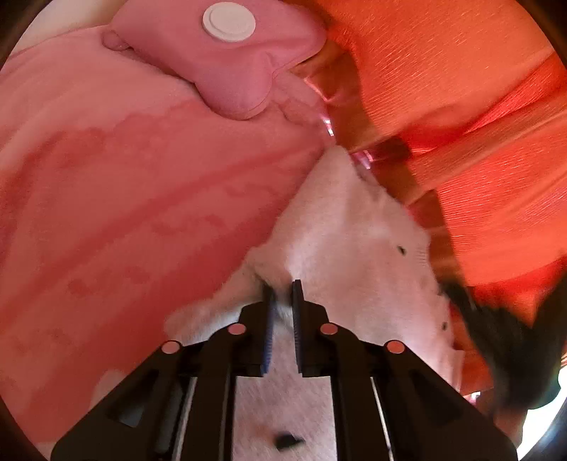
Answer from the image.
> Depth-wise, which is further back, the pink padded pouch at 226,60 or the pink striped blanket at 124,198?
the pink padded pouch
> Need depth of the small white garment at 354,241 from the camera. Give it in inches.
approx. 6.8 inches
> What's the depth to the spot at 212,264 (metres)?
approx. 0.132 metres
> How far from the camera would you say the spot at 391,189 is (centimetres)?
approx. 25.7 centimetres
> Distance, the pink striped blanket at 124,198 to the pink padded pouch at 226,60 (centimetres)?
approx. 13.1 centimetres
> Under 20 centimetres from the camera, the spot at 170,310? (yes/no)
yes
